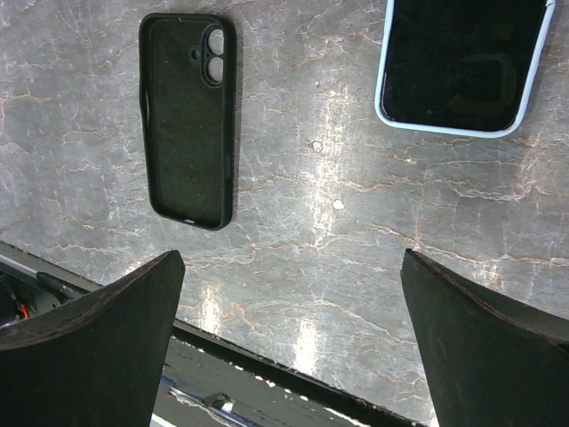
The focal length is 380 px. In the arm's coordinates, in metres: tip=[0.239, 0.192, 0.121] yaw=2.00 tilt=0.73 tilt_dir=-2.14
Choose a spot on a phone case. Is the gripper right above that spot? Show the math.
Phone case: at (186, 101)
Spot straight below the gripper: (369, 195)
Error right in the image: about -0.137 m
Error up in the image: about 0.058 m
Image right, in the arm's axes = (cos(yaw), sin(yaw)) = (cos(2.00), sin(2.00)) = (-0.416, 0.909)
Image up, in the arm's axes = (-sin(yaw), cos(yaw)) = (-0.909, -0.416)
Move = error right * image right + error up * image up = -0.137 * (-0.416, 0.909) + 0.058 * (-0.909, -0.416) = (0.004, -0.149) m
Target = tip + move = (0.239, 0.192) + (0.004, -0.149) = (0.243, 0.043) m
Length of the move = sqrt(0.004^2 + (-0.149)^2) = 0.149 m
Lined up (within 0.02 m)? 0.149 >= 0.02, so no
